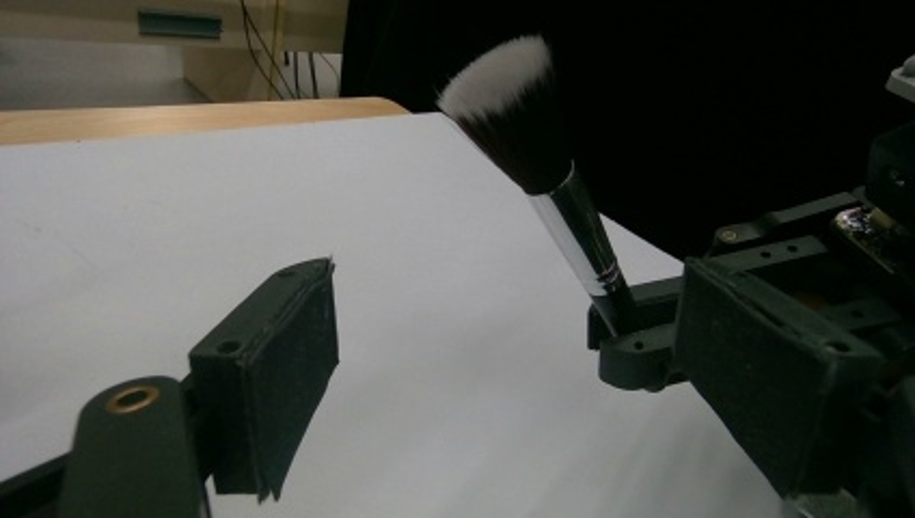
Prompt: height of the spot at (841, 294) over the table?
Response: Approximately 14.1 cm

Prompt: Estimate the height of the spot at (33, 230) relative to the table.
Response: Approximately 0.0 cm

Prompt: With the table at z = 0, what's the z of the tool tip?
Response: Approximately 13.9 cm

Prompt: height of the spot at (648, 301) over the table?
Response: Approximately 12.1 cm

